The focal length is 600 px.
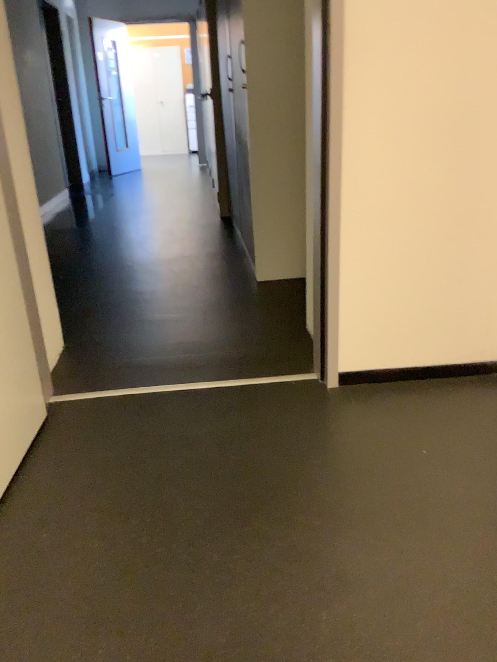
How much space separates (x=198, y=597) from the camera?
114 centimetres

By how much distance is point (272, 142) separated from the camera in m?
2.94

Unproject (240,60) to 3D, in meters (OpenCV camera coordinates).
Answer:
(-0.04, -1.27, 2.80)

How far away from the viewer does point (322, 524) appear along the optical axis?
1312 millimetres

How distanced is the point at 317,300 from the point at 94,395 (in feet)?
2.75

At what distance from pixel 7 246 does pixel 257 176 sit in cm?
165

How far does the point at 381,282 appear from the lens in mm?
1853

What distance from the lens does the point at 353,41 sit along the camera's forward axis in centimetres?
160

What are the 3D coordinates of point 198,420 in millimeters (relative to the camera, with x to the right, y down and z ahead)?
(-149, 268, 1780)

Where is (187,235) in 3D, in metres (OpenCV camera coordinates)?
(-0.43, -0.67, 4.19)

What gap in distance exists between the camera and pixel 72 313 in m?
2.78

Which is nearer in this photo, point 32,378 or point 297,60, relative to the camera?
point 32,378

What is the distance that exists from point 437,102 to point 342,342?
2.46 ft

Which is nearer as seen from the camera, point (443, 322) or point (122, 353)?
point (443, 322)

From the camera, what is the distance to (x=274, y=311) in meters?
2.68

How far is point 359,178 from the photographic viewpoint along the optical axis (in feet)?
5.69

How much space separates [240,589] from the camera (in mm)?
1153

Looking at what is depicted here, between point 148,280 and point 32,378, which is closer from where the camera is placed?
point 32,378

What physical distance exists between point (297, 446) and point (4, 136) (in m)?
1.16

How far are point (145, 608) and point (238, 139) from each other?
93.5 inches

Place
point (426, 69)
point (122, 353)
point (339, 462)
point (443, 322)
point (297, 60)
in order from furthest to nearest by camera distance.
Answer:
point (297, 60), point (122, 353), point (443, 322), point (426, 69), point (339, 462)

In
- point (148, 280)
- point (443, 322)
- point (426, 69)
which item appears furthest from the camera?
point (148, 280)

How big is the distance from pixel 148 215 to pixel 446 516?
13.4ft
